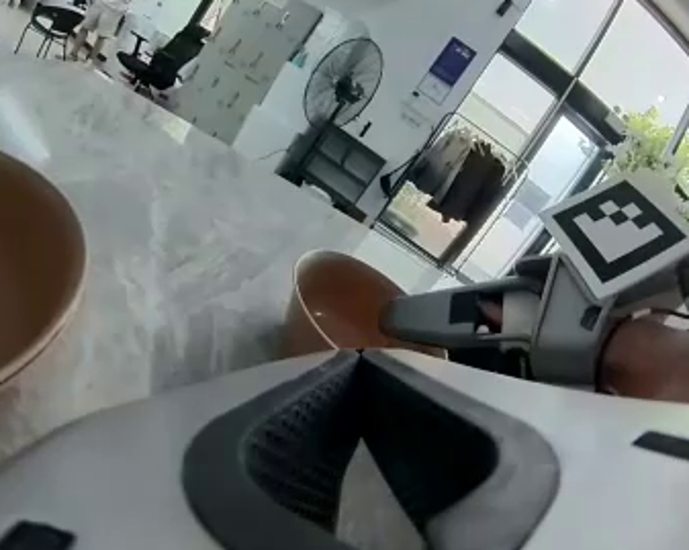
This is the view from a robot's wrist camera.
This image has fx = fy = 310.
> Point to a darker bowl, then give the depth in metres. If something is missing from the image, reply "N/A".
x=332, y=293, 0.24 m
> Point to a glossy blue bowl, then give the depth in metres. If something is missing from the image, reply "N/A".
N/A
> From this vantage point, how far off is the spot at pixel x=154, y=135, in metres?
approx. 0.30 m
